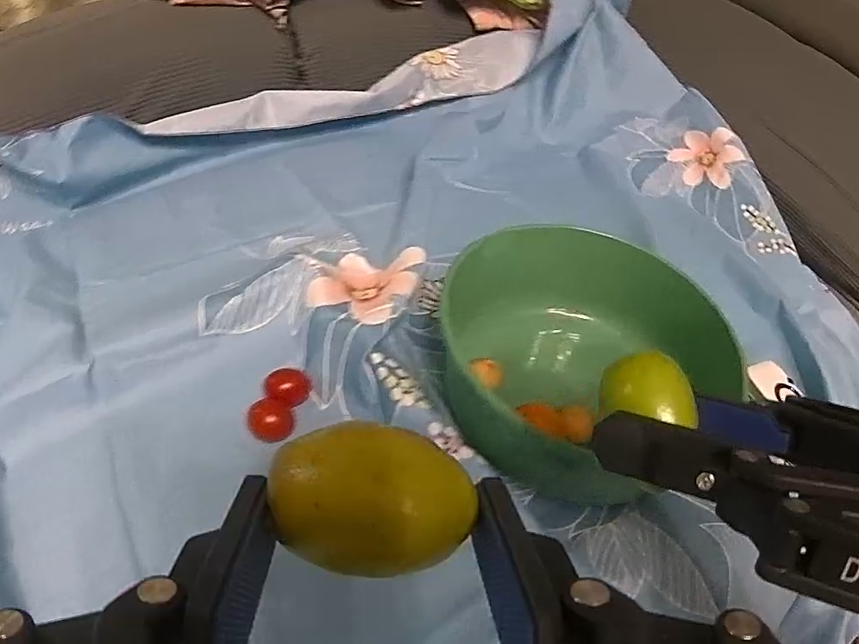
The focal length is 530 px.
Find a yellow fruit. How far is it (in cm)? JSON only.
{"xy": [361, 500], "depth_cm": 9.9}
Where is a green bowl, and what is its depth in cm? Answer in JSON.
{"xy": [548, 302], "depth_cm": 39.6}
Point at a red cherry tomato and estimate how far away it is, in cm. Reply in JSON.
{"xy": [290, 387], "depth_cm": 33.2}
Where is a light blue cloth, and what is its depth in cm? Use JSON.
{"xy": [35, 333], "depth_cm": 33.0}
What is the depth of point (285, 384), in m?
0.331
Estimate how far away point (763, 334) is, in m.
0.441
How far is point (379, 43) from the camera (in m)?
0.606
